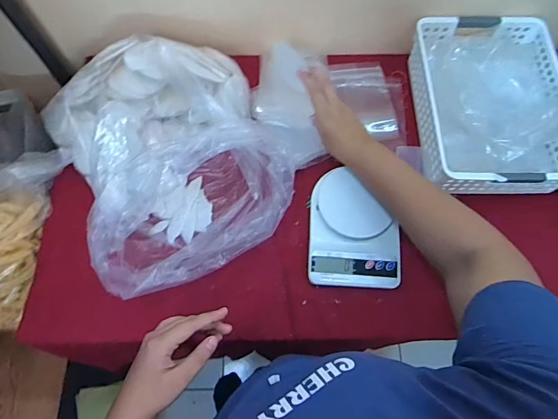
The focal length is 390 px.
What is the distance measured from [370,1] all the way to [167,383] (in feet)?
2.175

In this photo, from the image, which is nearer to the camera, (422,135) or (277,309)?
(277,309)

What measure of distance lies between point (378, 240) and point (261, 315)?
201 mm

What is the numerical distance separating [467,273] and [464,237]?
1.63 inches

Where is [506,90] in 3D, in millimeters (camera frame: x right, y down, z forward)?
(351, -184, 606)

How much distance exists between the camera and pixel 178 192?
61.4cm

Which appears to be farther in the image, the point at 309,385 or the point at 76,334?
the point at 76,334

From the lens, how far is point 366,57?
28.70 inches

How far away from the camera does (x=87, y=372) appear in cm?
72.4

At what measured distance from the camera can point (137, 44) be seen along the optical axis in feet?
1.923

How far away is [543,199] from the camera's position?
0.626 metres

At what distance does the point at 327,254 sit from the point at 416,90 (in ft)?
1.105

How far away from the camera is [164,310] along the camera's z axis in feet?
1.901

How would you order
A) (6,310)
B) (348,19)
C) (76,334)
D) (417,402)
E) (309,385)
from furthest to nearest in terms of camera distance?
(348,19) → (6,310) → (76,334) → (309,385) → (417,402)

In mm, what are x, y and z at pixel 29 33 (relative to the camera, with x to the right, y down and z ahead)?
(-413, -291, 650)

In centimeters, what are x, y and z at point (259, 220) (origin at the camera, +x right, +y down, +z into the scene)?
(-2.9, 1.7, 57.8)

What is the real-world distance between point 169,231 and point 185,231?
24 mm

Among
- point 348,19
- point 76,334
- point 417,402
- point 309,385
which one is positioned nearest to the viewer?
point 417,402

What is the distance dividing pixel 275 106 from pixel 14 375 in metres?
0.665

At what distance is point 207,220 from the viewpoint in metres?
0.601

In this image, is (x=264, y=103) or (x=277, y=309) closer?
(x=277, y=309)

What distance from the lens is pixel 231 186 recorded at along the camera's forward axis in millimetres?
623

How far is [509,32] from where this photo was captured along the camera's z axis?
0.681m
